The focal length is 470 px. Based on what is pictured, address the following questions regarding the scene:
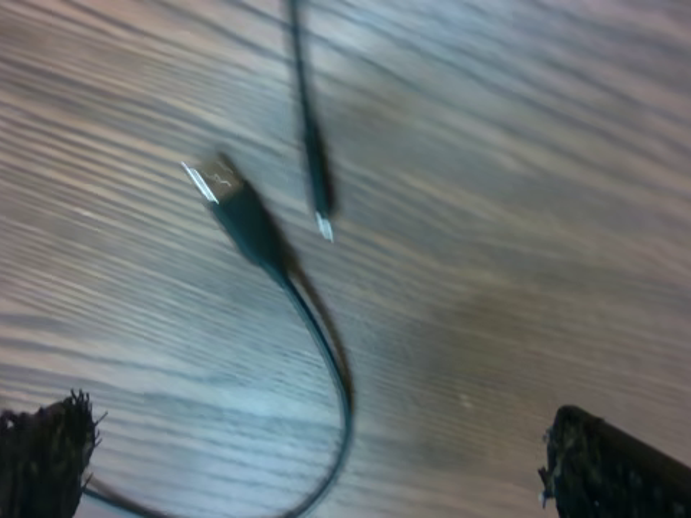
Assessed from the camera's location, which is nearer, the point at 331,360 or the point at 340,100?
the point at 340,100

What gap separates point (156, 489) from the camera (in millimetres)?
199

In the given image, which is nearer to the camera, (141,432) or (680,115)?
(680,115)

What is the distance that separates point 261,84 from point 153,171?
0.159 ft

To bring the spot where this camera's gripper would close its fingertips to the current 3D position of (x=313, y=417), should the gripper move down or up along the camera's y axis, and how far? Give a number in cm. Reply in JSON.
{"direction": "down", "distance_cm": 2.9}

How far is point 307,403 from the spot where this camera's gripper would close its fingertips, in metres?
0.092

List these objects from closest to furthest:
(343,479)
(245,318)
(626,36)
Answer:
(626,36), (245,318), (343,479)

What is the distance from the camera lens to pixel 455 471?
190 millimetres

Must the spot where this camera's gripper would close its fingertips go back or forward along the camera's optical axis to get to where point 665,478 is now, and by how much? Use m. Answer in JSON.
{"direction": "back", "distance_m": 0.027}

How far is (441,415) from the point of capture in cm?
18.2

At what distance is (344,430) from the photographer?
18.6 cm

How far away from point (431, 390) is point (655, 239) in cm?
9.3

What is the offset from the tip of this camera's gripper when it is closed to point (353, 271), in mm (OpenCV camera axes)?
(7, -30, 72)

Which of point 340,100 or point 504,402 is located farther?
point 504,402

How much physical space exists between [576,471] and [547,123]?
0.345 feet

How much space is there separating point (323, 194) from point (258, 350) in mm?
65

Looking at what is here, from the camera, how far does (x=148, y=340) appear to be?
0.584 feet

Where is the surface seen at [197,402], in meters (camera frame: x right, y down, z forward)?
(-0.059, 0.058, 0.185)

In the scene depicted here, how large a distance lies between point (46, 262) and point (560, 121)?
7.36 inches

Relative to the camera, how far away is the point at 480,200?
158mm

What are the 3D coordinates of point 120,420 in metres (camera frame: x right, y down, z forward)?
(-0.094, 0.067, 0.189)

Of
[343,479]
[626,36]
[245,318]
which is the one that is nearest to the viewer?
[626,36]

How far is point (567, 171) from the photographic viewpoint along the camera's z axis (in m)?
0.154

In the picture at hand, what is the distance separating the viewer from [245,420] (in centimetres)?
18.7

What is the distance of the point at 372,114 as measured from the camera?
15.1cm

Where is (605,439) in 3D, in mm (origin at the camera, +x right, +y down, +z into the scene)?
(44, 31, 81)
